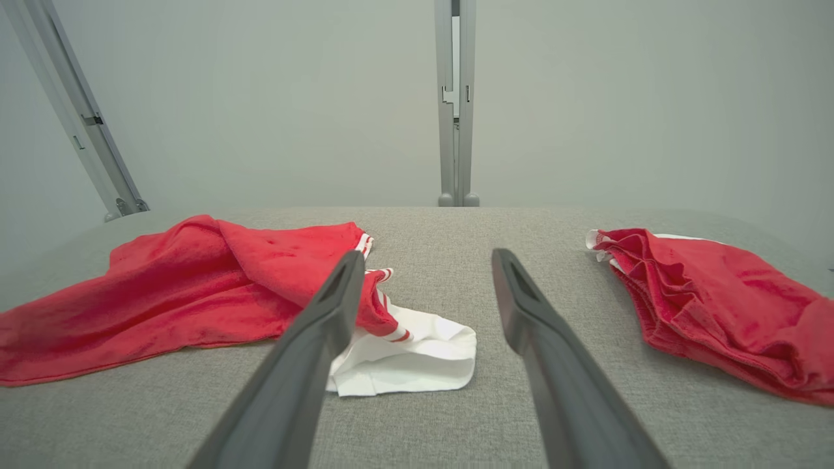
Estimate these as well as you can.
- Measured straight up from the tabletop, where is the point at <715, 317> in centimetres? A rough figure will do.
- 4 centimetres
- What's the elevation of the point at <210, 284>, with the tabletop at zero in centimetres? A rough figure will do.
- 3 centimetres
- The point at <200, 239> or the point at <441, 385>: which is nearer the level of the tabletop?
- the point at <441, 385>
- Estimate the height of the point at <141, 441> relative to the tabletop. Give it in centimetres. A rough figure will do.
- 0 centimetres
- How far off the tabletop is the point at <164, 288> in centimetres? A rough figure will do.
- 4 centimetres
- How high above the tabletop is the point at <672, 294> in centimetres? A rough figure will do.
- 5 centimetres
